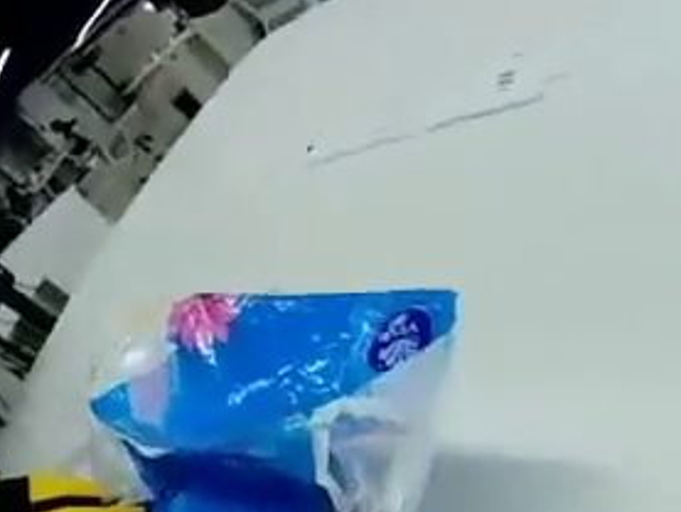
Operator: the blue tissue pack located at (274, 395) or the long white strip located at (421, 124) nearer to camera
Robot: the blue tissue pack
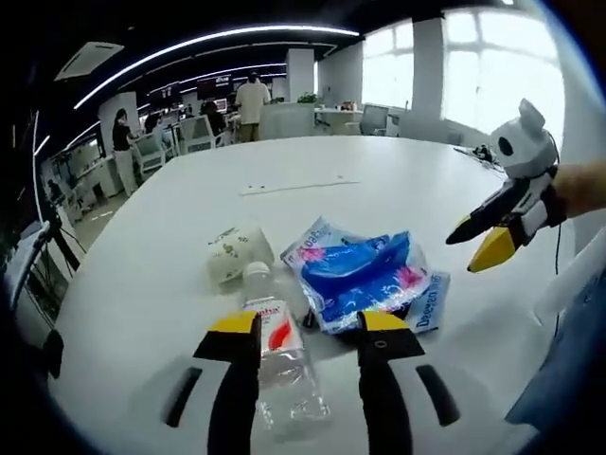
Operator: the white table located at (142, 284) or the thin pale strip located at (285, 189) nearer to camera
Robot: the white table
